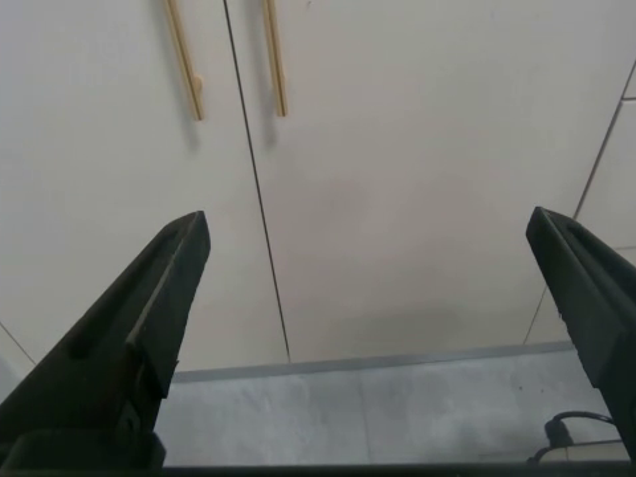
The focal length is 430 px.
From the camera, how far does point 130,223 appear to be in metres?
0.517

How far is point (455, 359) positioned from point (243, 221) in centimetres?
53.4

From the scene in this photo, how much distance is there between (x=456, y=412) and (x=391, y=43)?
0.626 m

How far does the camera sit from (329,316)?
0.652 m

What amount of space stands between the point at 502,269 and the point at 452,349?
0.637 ft

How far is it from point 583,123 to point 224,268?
1.508 feet

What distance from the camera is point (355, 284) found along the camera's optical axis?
0.609 metres

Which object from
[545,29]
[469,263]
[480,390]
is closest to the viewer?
[545,29]

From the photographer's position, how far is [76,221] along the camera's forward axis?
51.1 centimetres

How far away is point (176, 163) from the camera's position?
469mm

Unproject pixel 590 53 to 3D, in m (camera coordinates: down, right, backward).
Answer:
(-0.183, 0.269, -0.416)

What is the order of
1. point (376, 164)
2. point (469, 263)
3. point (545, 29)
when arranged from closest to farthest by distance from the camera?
1. point (545, 29)
2. point (376, 164)
3. point (469, 263)

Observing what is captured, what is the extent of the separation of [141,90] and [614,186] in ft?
1.810

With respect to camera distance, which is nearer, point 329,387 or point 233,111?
point 233,111

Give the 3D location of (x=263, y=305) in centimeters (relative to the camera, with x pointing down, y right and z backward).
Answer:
(9.6, -7.9, -62.5)

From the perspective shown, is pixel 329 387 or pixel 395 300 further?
pixel 329 387

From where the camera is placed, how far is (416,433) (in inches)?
28.70

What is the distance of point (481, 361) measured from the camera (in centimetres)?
82.6

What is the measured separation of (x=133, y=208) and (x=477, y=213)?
16.22 inches

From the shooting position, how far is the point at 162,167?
470 mm

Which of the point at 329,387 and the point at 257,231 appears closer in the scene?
the point at 257,231

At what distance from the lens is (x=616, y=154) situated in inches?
19.43

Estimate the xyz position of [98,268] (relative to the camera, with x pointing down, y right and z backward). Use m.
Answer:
(0.038, -0.277, -0.560)
